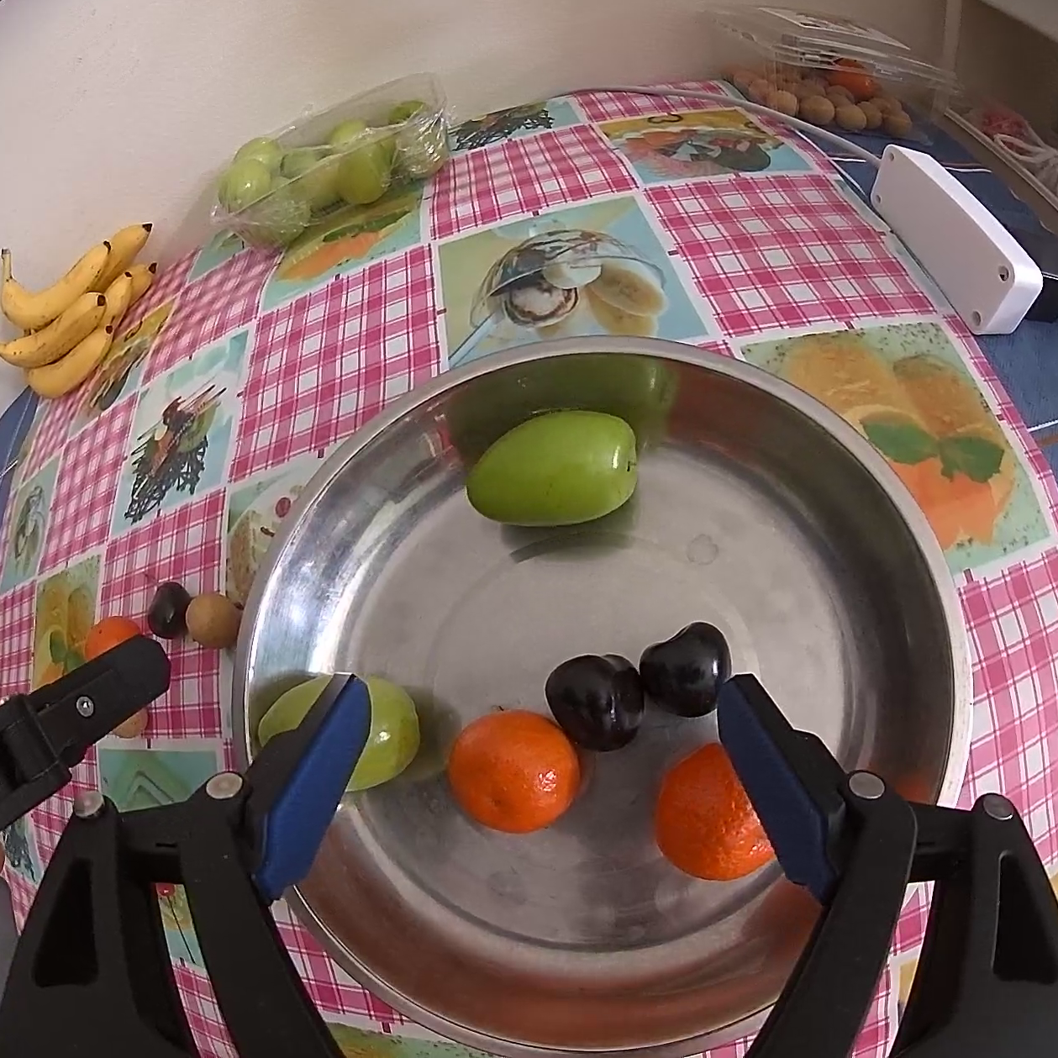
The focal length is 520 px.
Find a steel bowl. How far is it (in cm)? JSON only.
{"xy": [769, 524], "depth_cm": 16.3}
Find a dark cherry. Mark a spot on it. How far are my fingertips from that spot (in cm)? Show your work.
Where the fingertips would meet: at (544, 685), depth ≈ 12.9 cm
Dark cherry: at (596, 699), depth ≈ 13.5 cm
Ahead = object depth − fingertip depth = 13.5 − 12.9 = 0.6 cm
Right of the fingertips ≈ 1.4 cm
Down from the fingertips ≈ 0.6 cm
Straight-line distance = √(ahead² + right² + down²) = √(0.6² + 1.4² + 0.6²) = 1.6 cm
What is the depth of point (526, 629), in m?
0.173
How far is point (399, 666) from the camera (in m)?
0.177
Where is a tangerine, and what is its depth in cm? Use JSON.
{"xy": [512, 771], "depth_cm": 12.7}
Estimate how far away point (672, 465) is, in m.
0.178
